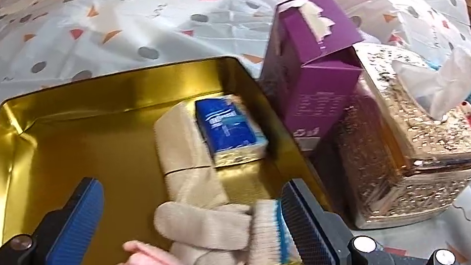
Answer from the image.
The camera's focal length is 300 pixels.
From the camera's viewpoint, the farther of the blue tissue packet at column 231, row 133 and the ornate gold tissue box at column 406, row 145 is the blue tissue packet.
The 3D distance between the ornate gold tissue box at column 406, row 145 and the purple box at column 313, row 71 comes to 95 millimetres.
End to end, the blue tissue packet at column 231, row 133 spans about 73 millimetres.
In this photo, of the gold tray at column 11, row 150 and the purple box at column 313, row 71, the more distant one is the gold tray.
